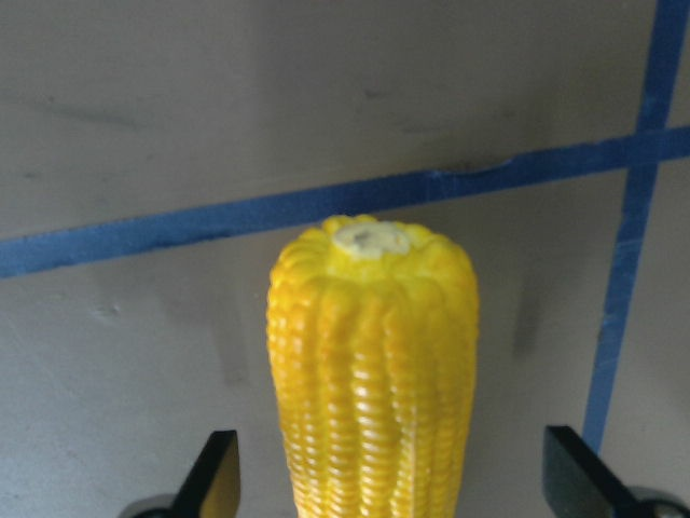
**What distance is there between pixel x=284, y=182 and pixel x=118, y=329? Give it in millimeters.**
About 63 mm, straight-line.

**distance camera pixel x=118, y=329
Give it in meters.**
The camera is 0.140 m from pixel x=118, y=329.

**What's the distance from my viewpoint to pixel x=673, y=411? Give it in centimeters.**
Depth: 20.6 cm.

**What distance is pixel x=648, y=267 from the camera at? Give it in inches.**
6.5 in or so.

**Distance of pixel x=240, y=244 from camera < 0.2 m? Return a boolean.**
True

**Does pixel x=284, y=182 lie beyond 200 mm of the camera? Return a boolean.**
False

